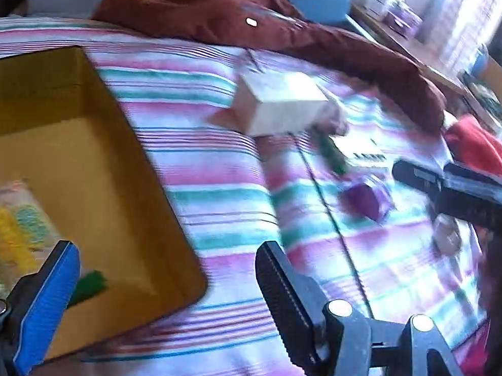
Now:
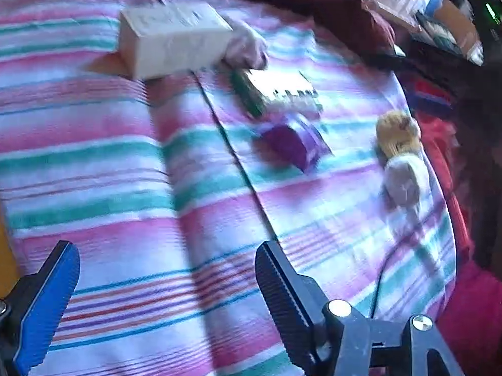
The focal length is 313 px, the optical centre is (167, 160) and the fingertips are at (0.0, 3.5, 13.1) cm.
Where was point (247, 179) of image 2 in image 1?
[336, 225]
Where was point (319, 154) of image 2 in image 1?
[388, 208]
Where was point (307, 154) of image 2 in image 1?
[379, 207]
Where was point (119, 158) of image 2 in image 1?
[242, 201]
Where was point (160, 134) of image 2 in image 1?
[270, 184]
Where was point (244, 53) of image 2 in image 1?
[331, 120]
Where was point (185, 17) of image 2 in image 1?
[289, 85]
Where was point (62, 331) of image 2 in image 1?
[199, 338]
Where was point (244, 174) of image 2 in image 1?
[333, 222]
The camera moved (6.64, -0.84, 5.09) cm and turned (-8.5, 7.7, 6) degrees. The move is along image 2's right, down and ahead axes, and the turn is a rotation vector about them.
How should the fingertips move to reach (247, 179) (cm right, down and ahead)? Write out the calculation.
In image 1: (336, 225)
Lens distortion: too large to triangulate
Estimated depth ≈ 24.1 cm
Right of the camera = (x - centre x) · depth / focal length = (247 - 167) · 24.1 / 313 = 6.2 cm
Down from the camera = (y - centre y) · depth / focal length = (179 - 160) · 24.1 / 313 = 1.5 cm
From the fingertips = (right, down, depth) - fingertips = (6.2, 1.5, 24.1) - (0.0, 3.5, 13.1) = (6.2, -2.0, 11.0) cm
Between the fingers? no
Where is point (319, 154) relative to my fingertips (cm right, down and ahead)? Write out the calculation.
In image 1: (388, 208)
Lens distortion: too large to triangulate
Estimated depth ≈ 25.6 cm
Right of the camera ≈ 13.6 cm
Down from the camera ≈ -0.5 cm
From the fingertips = (right, down, depth) - fingertips = (13.6, -0.5, 25.6) - (0.0, 3.5, 13.1) = (13.6, -4.0, 12.5) cm
Between the fingers? no
